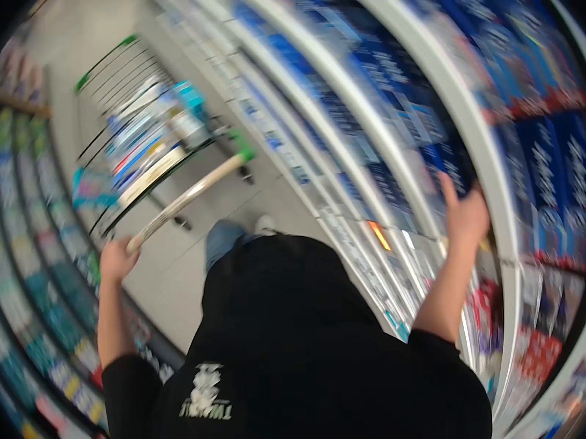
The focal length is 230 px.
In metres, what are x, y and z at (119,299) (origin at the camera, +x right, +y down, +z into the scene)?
(-0.384, 0.171, 0.359)

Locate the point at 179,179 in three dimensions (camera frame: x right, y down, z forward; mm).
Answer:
(-661, -238, 1172)

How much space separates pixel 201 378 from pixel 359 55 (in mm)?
541

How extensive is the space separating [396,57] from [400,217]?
448mm

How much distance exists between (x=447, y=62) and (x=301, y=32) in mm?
316

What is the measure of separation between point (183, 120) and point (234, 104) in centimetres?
80.2

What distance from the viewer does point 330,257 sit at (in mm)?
519

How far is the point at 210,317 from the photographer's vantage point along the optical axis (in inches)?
20.05

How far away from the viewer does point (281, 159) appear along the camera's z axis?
1183 mm

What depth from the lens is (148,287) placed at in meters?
1.23

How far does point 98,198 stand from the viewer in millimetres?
485

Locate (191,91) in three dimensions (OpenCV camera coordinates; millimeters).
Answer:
(-266, -337, 473)

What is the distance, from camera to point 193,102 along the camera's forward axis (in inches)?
18.79

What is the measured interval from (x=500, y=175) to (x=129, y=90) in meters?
1.38

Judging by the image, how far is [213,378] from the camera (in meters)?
0.19

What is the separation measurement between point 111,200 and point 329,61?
66.9 centimetres

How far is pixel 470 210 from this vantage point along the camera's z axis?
0.27 meters

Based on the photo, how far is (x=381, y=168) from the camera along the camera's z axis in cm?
54.3
